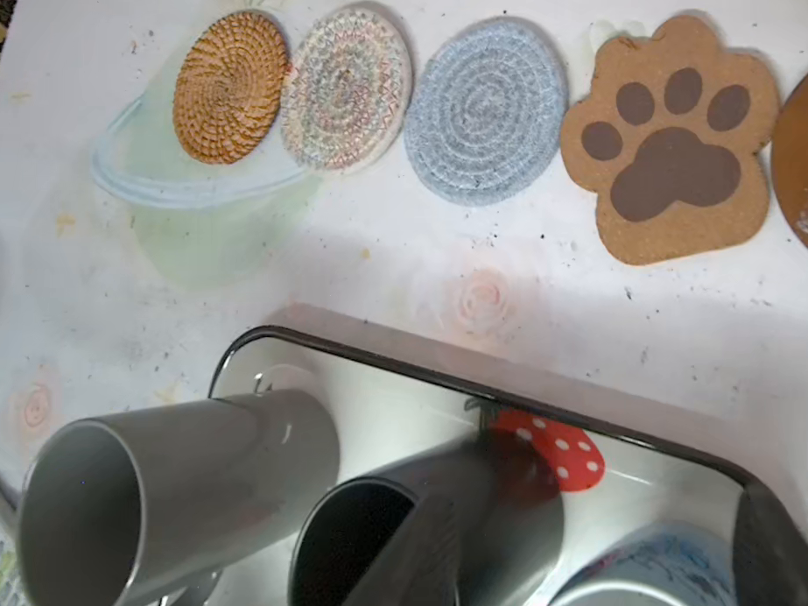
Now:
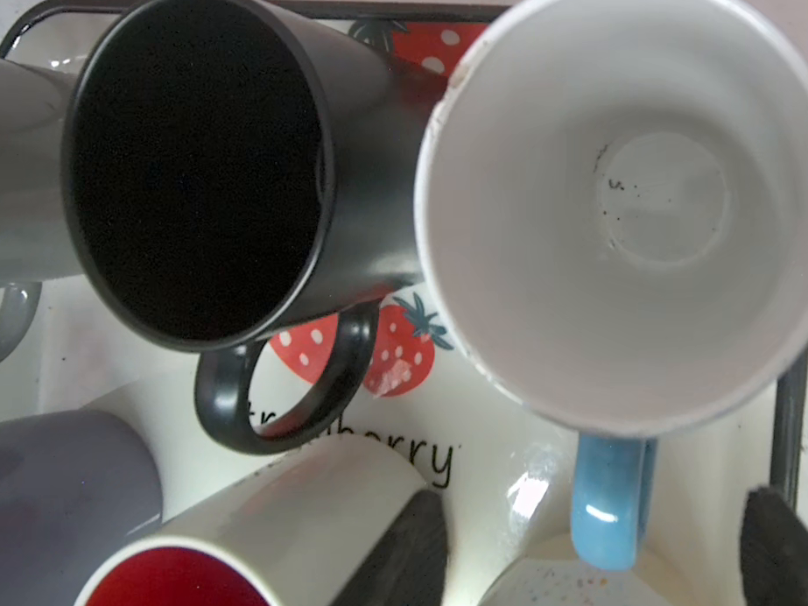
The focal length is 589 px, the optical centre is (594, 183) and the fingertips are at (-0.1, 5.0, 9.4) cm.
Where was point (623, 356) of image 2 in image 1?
out of view
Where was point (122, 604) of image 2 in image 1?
out of view
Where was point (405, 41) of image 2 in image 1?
[507, 417]
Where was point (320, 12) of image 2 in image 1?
[447, 382]
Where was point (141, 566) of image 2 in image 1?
out of view
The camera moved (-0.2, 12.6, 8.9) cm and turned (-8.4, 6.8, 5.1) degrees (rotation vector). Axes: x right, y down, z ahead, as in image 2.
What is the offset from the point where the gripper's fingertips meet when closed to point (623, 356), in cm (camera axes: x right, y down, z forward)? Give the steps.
Match in image 1: out of view, so can't triangulate
Depth by eye ≈ 13.4 cm
Right of the camera ≈ 0.7 cm
Down from the camera ≈ 3.7 cm
Offset = (right, down, depth) − fingertips = (0.7, 3.7, 13.4) − (-0.1, 5.0, 9.4) = (0.8, -1.3, 4.0) cm
Between the fingers? no
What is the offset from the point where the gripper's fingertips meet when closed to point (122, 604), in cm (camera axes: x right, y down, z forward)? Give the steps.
Match in image 1: out of view, so can't triangulate
Depth by eye ≈ 17.5 cm
Right of the camera ≈ -14.1 cm
Down from the camera ≈ 11.7 cm
Offset = (right, down, depth) − fingertips = (-14.1, 11.7, 17.5) − (-0.1, 5.0, 9.4) = (-14.0, 6.7, 8.1) cm
Between the fingers? no
